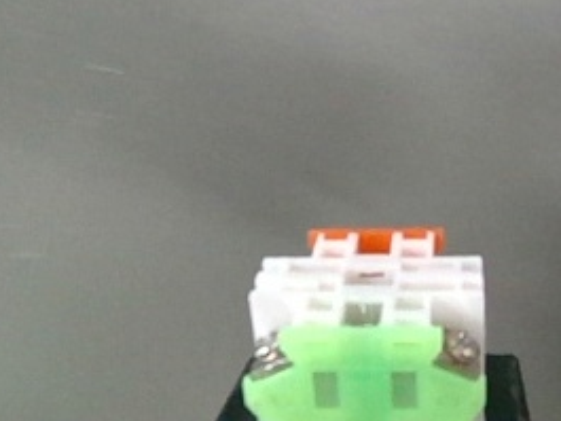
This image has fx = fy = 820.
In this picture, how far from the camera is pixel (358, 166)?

255 mm.

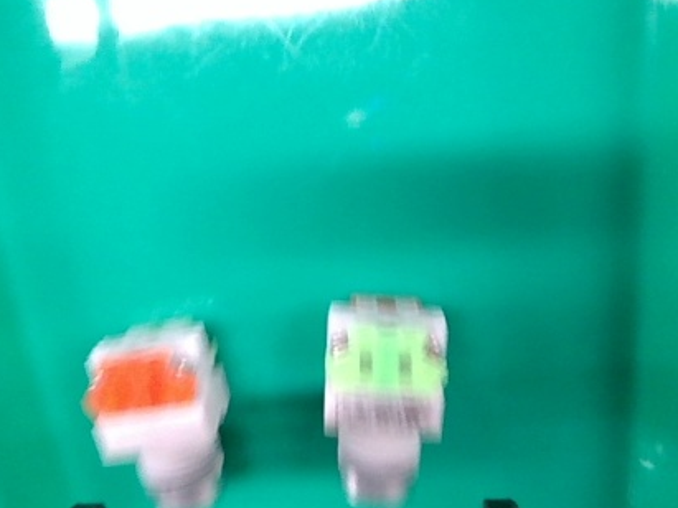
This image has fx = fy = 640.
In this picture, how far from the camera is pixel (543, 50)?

197 mm.

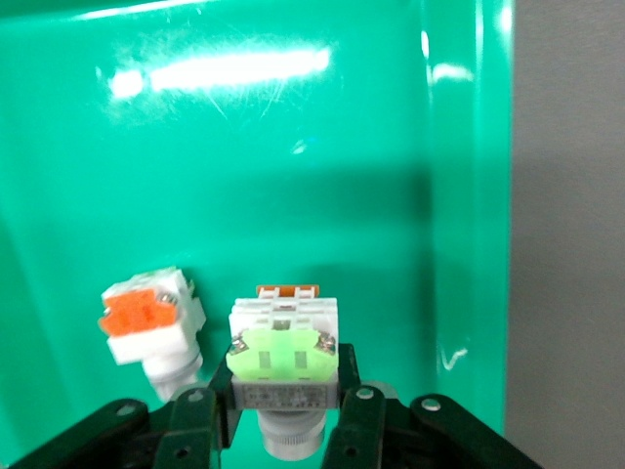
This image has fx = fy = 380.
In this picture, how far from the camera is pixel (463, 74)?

150 mm.

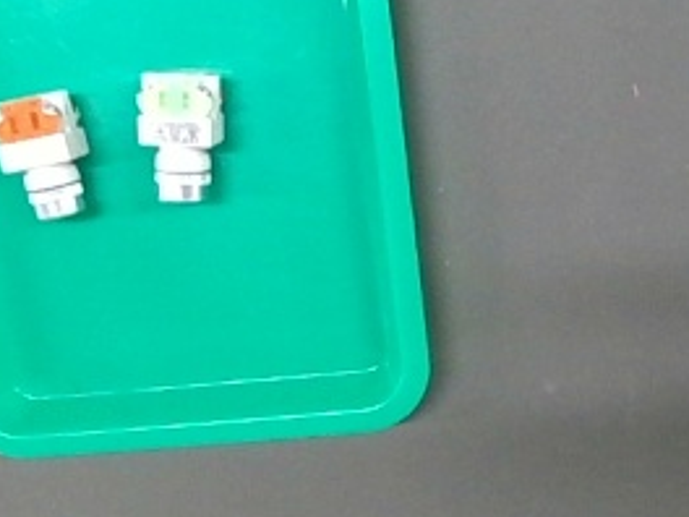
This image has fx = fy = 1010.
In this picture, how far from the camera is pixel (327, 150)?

528 mm.

